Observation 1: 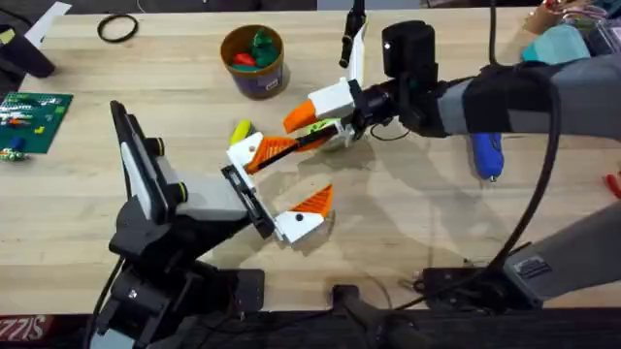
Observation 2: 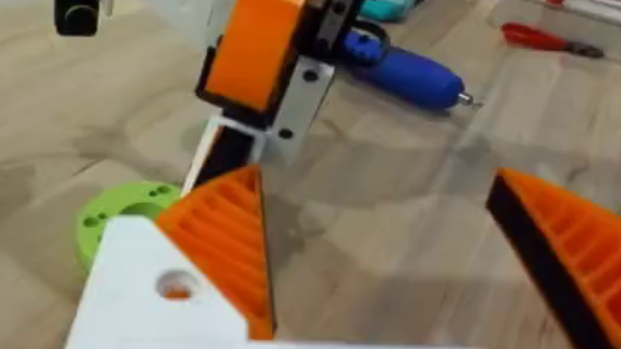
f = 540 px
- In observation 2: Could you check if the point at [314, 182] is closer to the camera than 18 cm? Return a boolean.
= false
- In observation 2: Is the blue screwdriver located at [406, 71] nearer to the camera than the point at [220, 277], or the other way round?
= point at [220, 277]
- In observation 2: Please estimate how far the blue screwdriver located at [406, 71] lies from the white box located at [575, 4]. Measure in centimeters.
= 31.6
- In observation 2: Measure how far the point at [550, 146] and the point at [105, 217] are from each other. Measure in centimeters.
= 42.5
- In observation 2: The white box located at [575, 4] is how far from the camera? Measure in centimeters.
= 71.8
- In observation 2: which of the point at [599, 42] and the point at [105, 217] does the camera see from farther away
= point at [599, 42]
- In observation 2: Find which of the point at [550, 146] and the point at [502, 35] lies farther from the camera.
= point at [502, 35]
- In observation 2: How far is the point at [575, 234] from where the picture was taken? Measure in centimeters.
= 14.2
